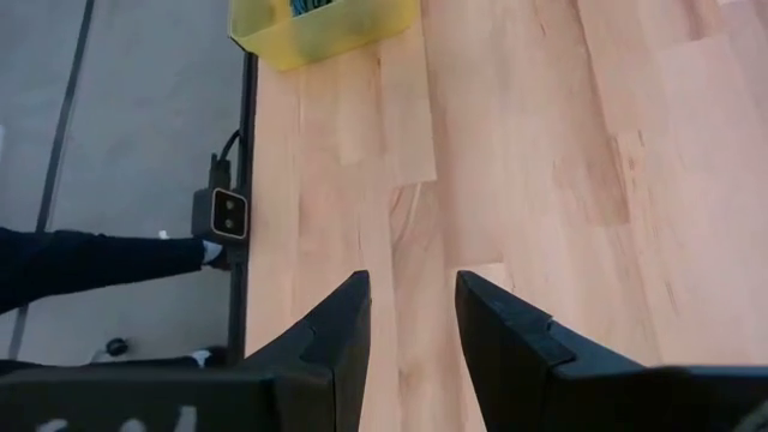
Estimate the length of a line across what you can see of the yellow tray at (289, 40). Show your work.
True size ≈ 16.3 cm
Opposite edges: (231, 34), (394, 34)
Size in the image = 394 - 231 = 163 px
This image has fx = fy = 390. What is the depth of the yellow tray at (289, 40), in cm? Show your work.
Depth = focal length · true size / size in the image = 390 · 16.3 / 163 = 39.0 cm
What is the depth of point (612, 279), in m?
0.282
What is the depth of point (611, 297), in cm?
27.9
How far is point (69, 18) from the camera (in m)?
2.203
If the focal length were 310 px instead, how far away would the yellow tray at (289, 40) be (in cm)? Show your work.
Depth = focal length · true size / size in the image = 310 · 16.3 / 163 = 31.0 cm
